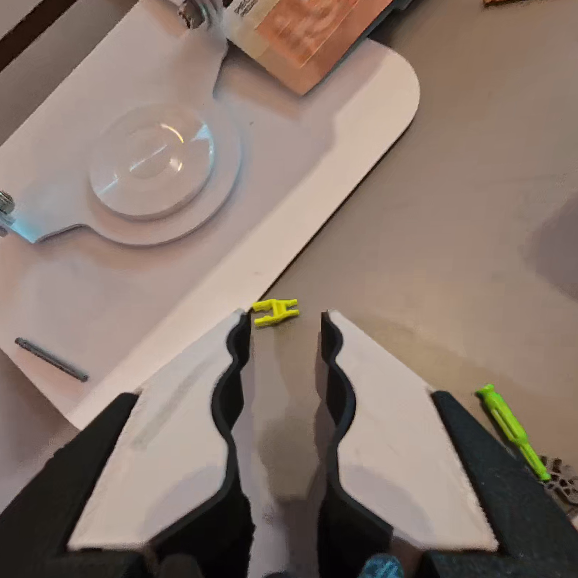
From the lens, the spot at pixel 275,362 is about 0.163 m away.
Between the spot at pixel 228,187 and the spot at pixel 525,536, the distance is 0.170 m.
Seen from the camera, the spot at pixel 292,283 lies at a depth of 0.176 m.
The distance from the camera to the spot at pixel 465,477 is 0.068 m.
From the viewpoint of this photo, the spot at pixel 228,187 is 0.189 m away.
